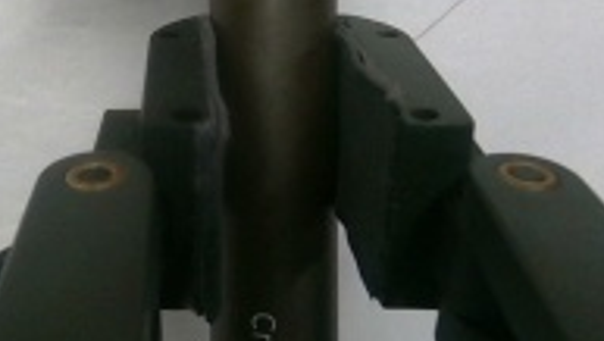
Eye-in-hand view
1. Using depth, how far is pixel (70, 126) from pixel (195, 129)?
A. 8 cm B. 12 cm C. 5 cm
C.
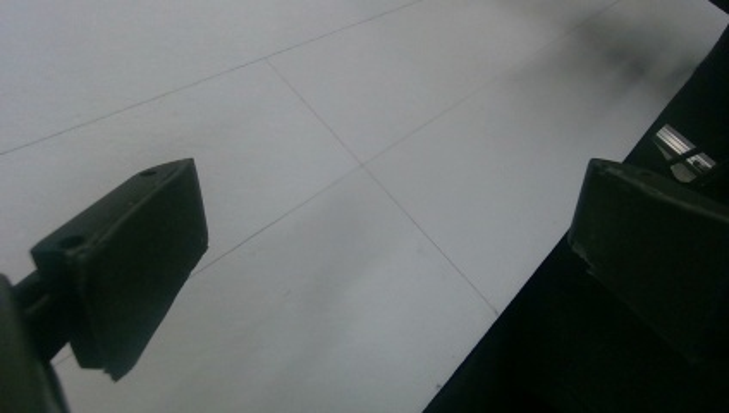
2. Using depth, how far is pixel (382, 93) from pixel (688, 257)?
A. 11 cm B. 20 cm C. 6 cm
B.
